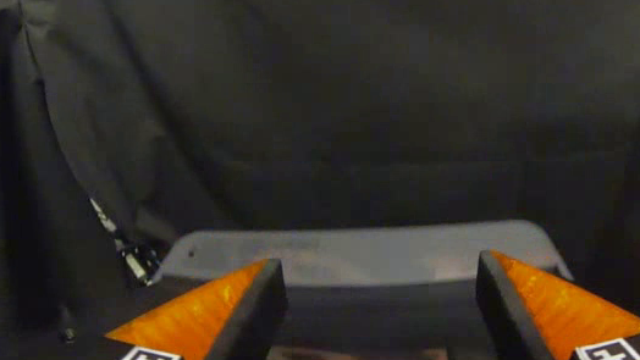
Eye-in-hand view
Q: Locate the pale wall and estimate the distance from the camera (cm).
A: Not in view
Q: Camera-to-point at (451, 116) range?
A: About 58.6 cm
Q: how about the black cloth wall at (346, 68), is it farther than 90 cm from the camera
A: No
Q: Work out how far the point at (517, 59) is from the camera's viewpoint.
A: About 51.1 cm
